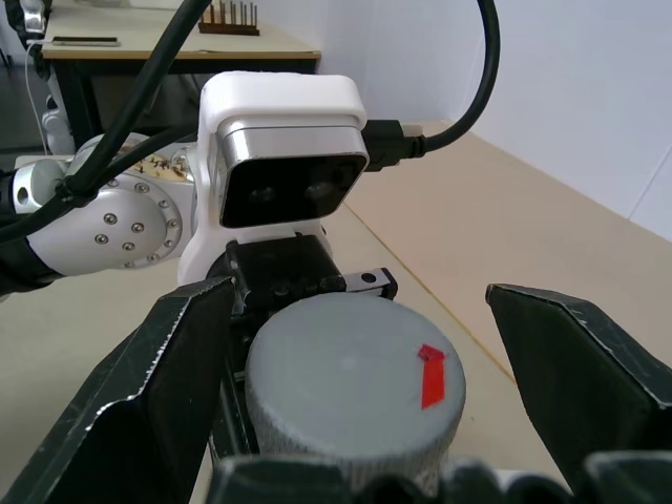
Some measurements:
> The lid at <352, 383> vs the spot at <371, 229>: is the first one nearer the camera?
Yep
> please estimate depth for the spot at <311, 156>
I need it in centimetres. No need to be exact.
11 centimetres
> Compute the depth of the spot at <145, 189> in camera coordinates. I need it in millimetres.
188 millimetres
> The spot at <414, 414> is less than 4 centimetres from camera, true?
Nope
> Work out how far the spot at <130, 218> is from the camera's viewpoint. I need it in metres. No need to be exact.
0.19 metres
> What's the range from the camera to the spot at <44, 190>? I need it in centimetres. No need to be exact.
19 centimetres
